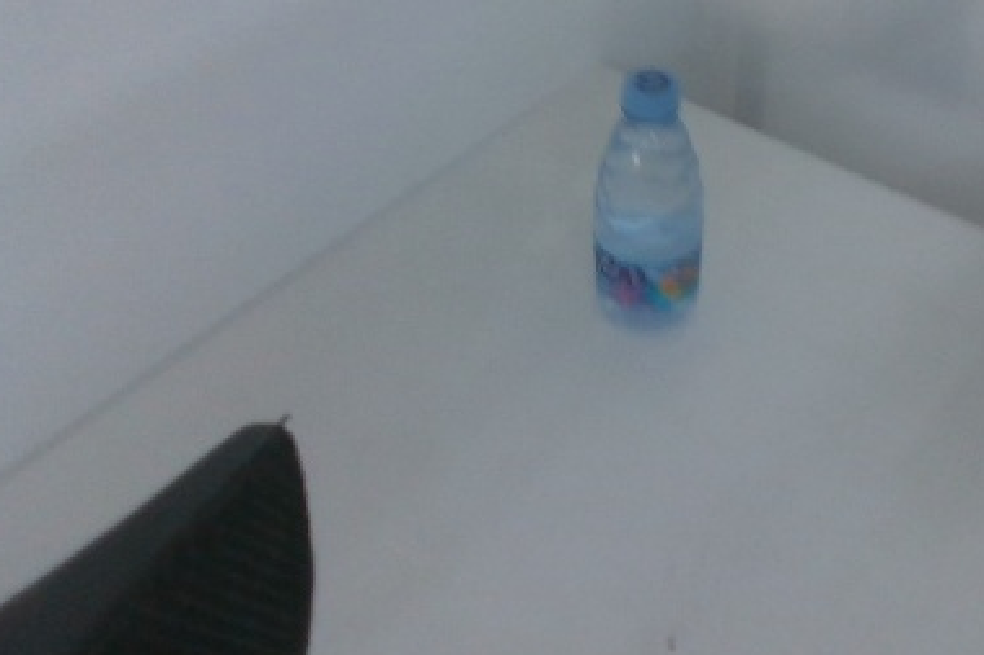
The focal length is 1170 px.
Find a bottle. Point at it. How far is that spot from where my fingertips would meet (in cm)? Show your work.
Where the fingertips would meet: pixel (665, 502), depth ≈ 11.9 cm
Bottle: pixel (646, 198), depth ≈ 65.0 cm
Forward = object depth − fingertip depth = 65.0 − 11.9 = 53.1 cm
Right of the fingertips ≈ 0.7 cm
Down from the fingertips ≈ -3.1 cm
Straight-line distance = √(forward² + right² + down²) = √(53.1² + 0.7² + (-3.1)²) = 53.2 cm
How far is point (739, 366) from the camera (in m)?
0.704
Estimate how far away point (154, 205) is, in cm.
67.6
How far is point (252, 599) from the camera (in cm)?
10.4
